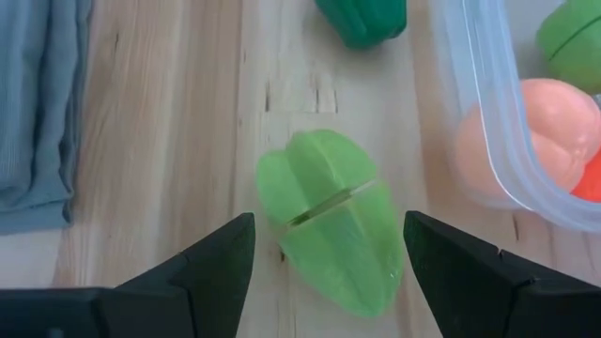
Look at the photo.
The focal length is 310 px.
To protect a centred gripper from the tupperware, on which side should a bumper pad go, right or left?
Right
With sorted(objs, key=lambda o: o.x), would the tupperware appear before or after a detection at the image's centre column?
After
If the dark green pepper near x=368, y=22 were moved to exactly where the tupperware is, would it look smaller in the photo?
No
